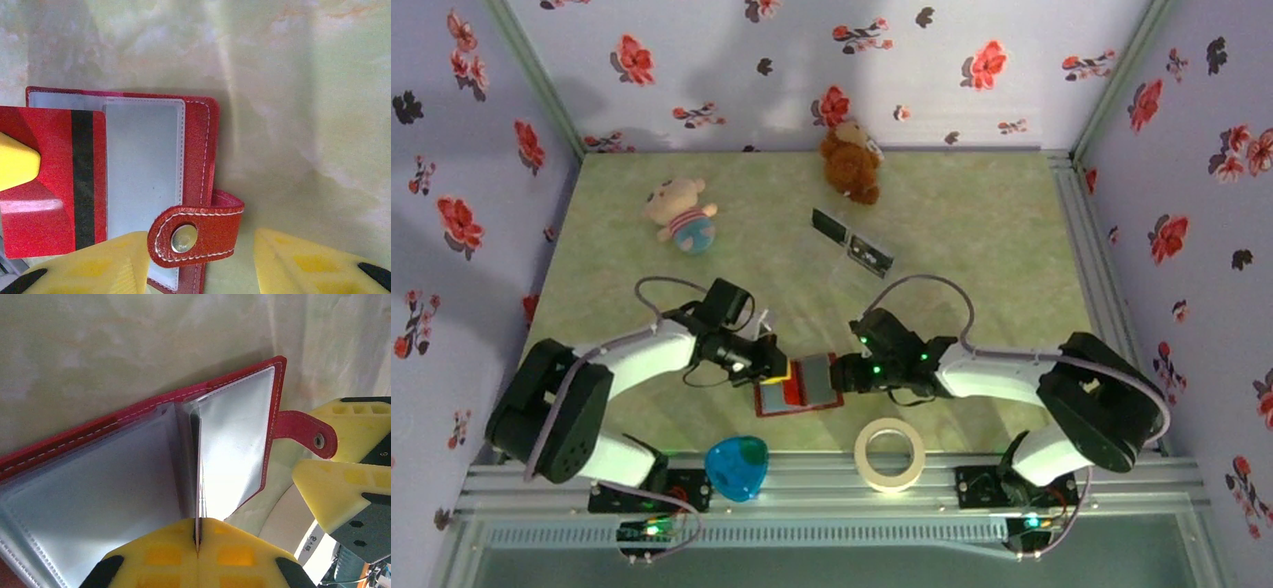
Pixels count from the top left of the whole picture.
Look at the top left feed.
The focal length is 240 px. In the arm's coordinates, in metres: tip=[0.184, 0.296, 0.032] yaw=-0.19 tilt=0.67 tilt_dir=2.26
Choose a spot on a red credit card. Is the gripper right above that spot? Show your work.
Red credit card: pixel (51, 202)
Spot straight below the gripper: (201, 241)
Offset right in the image ≈ -0.089 m
Offset up in the image ≈ 0.007 m
Image right, in the arm's axes = (cos(yaw), sin(yaw)) = (cos(-0.19), sin(-0.19)) = (0.982, -0.189)
Image up, in the arm's axes = (-sin(yaw), cos(yaw)) = (0.189, 0.982)
Move = offset right × image right + offset up × image up = -0.089 × (0.982, -0.189) + 0.007 × (0.189, 0.982) = (-0.086, 0.024) m
New position = tip + move = (0.184, 0.296) + (-0.086, 0.024) = (0.098, 0.320) m
Distance to move = √((-0.086)² + 0.024²) = 0.089 m
Lined up (within 0.02 m)? 0.089 ≥ 0.02, so no
